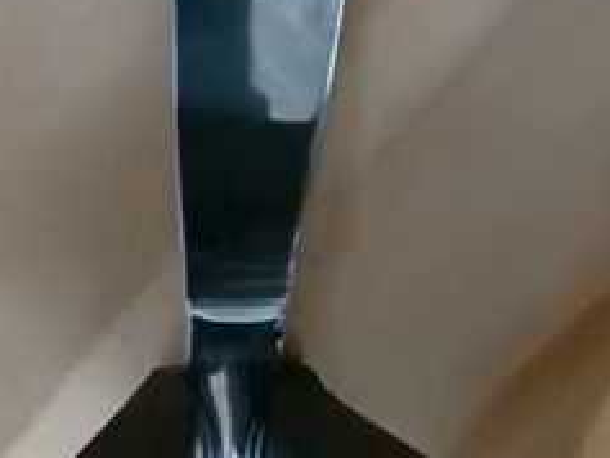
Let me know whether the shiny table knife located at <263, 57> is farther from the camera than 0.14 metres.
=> nope
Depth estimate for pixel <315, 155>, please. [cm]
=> about 9.5 centimetres
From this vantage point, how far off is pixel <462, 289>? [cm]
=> about 10.3 centimetres
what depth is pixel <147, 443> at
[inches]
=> about 3.1 inches
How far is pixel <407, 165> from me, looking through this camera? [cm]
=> about 9.7 centimetres
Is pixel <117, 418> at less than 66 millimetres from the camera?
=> nope
